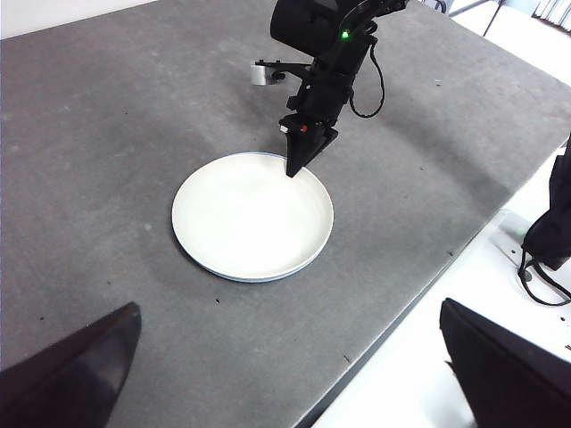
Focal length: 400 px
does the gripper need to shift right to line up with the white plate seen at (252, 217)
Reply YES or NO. NO
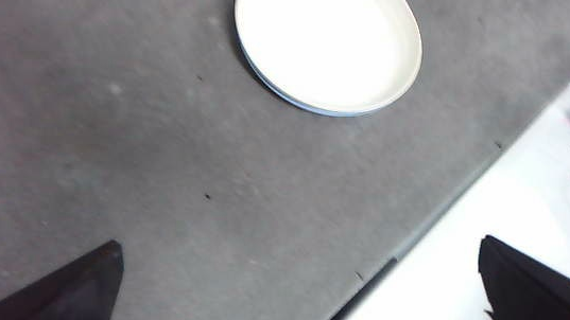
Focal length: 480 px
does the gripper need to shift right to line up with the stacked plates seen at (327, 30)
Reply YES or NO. YES
